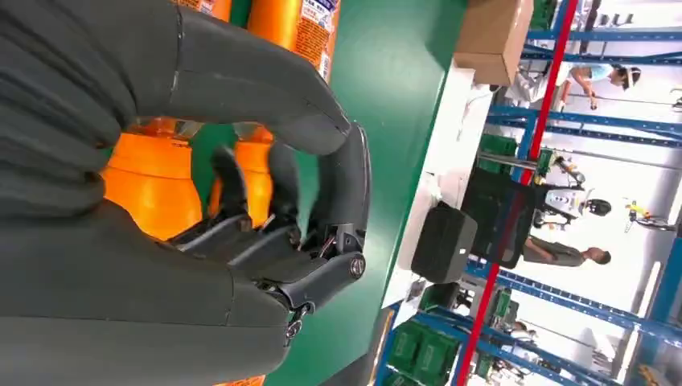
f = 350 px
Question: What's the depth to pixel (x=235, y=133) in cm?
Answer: 33.4 centimetres

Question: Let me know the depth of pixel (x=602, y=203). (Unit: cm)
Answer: 291.8 centimetres

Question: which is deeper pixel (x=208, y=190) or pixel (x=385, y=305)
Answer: pixel (x=385, y=305)

